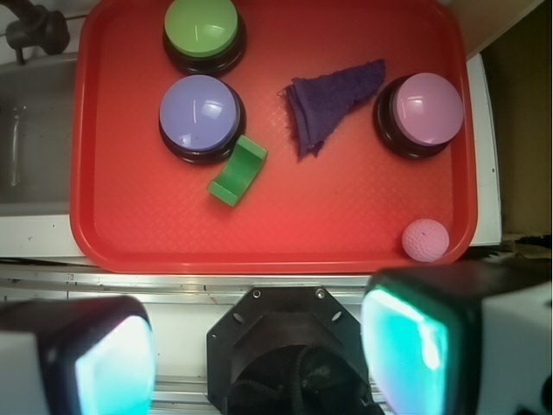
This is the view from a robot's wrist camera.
I'd like the distance from the camera to the point at (342, 55). Use cm. Digits only.
29.4
depth of the point at (187, 339)
Use cm. Digits only.
27.7
I want to know how far the point at (436, 123) is from the camera. Use cm. Digits only.
26.1
how far away is the point at (316, 290) from the camera in this shot
Use cm. Digits only.
27.0
What's the as-the-crow-flies distance from the point at (308, 208) to the point at (436, 123), in cm? Digits only.
14.6
Camera distance of the point at (250, 280), in cm? Digits only.
27.8
Estimate the camera's range to the point at (64, 60). Use cm. Digits only.
29.3
